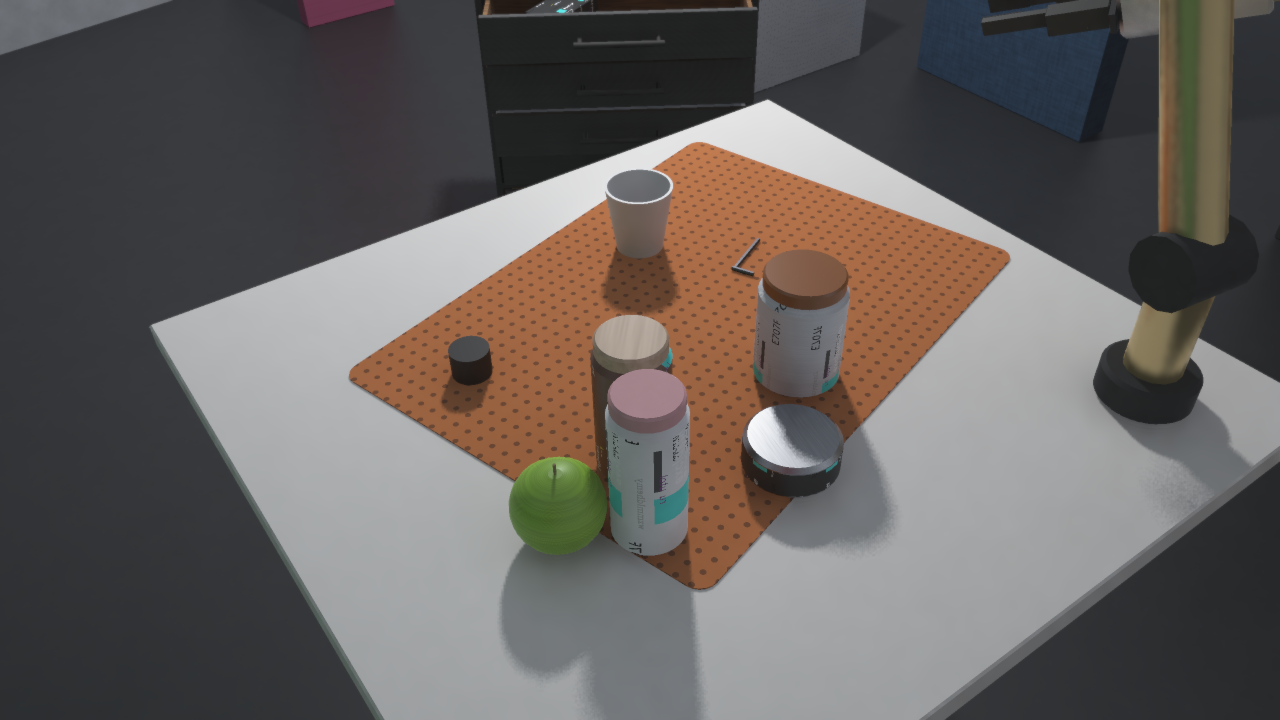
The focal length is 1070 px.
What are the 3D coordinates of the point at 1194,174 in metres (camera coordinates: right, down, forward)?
(0.435, -0.146, 0.839)

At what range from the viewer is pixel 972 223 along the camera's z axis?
3.962ft

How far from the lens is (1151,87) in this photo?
2786 millimetres

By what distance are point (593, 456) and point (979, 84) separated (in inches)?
85.67

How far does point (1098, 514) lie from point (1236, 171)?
6.399ft

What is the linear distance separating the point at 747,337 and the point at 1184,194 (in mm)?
401

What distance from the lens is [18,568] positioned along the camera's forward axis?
1623 mm

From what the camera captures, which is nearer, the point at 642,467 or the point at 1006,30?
the point at 642,467

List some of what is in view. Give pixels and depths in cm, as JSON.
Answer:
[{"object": "can", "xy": [792, 450], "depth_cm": 88.5}, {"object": "hex key", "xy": [743, 258], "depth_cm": 115.3}]

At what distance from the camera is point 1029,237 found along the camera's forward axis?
89.08 inches

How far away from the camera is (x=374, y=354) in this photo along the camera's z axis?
3.427 feet

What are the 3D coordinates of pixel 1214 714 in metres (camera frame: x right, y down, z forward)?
(0.754, 0.465, 1.403)

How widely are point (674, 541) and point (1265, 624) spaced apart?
1.111 metres

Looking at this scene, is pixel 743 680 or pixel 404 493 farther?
pixel 404 493

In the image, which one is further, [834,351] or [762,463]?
[834,351]

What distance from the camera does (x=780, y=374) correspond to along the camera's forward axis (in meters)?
0.967

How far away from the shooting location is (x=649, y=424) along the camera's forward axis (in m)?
0.751

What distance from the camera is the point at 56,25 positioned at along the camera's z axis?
123.58 inches
